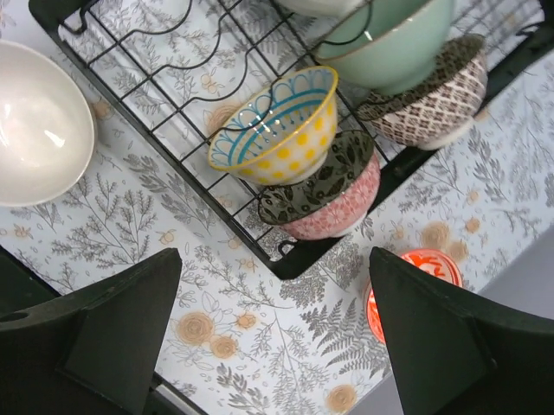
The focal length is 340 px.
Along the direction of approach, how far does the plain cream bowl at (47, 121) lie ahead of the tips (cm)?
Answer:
16.8
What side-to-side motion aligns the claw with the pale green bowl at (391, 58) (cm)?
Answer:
right by 8.5
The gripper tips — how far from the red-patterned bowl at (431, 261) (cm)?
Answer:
28.9
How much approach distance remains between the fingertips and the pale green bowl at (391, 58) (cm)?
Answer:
16.5
